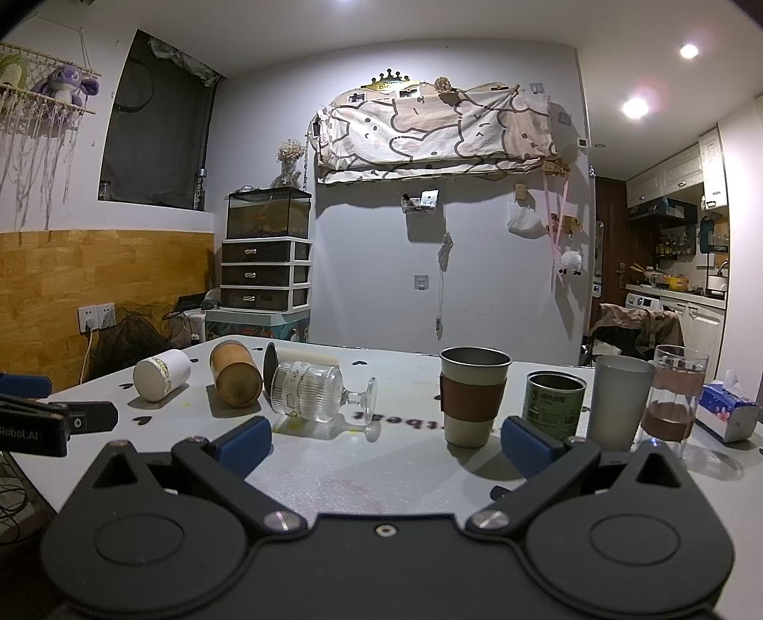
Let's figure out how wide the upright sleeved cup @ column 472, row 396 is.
70 mm
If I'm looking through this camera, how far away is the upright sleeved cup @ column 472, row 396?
368 mm
